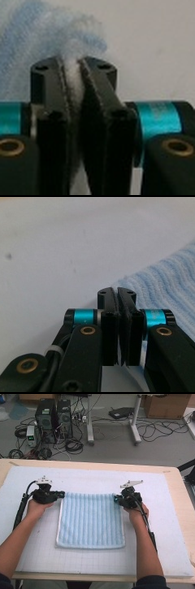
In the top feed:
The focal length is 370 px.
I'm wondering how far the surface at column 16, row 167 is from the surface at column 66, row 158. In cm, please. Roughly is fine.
2 centimetres
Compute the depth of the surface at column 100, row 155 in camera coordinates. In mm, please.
81 millimetres
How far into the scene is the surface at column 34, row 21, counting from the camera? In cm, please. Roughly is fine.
11 centimetres
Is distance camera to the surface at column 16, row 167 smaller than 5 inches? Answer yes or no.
Yes
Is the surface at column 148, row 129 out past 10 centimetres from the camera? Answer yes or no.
No
